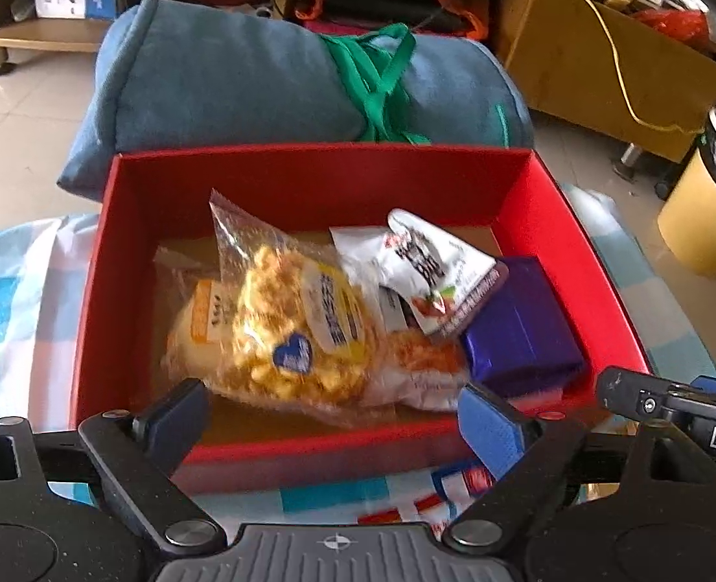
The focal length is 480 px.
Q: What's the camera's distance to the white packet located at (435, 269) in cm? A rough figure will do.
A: The white packet located at (435, 269) is at a depth of 30 cm.
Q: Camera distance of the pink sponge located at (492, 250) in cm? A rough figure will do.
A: I don't see any pink sponge in this image.
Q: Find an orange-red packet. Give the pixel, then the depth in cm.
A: (416, 366), 26 cm
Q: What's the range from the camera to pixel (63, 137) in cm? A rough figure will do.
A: The distance between the lens and pixel (63, 137) is 75 cm.
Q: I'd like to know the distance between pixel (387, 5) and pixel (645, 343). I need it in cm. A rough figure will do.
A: Taking depth into account, pixel (387, 5) and pixel (645, 343) are 72 cm apart.
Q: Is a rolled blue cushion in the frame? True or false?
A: True.
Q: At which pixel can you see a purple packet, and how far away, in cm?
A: (519, 340), 27 cm
